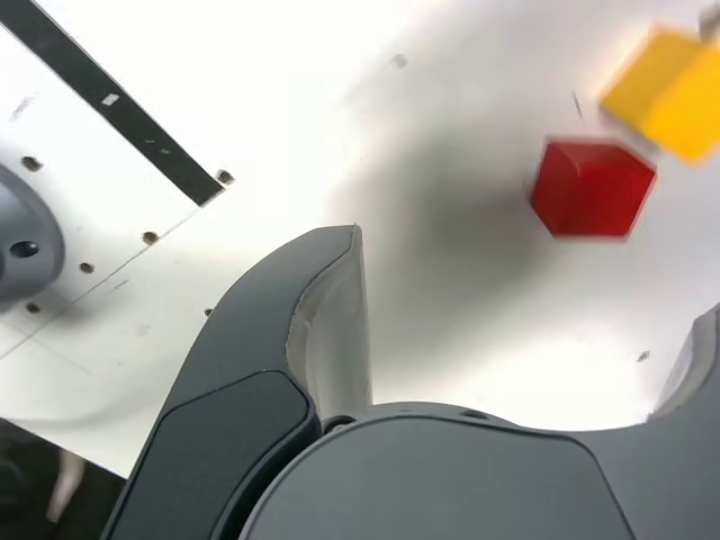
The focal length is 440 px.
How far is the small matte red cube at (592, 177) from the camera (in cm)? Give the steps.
True size: about 4.9 cm
Opposite edges: (591, 235), (594, 142)
Size in the image = sqrt((594 - 591)^2 + (235 - 142)^2) = 93 px
Depth = focal length * true size / size in the image = 440 * 4.9 / 93 = 23.2 cm
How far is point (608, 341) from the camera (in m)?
0.33
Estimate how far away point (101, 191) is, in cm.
24.7
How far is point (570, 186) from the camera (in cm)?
21.4
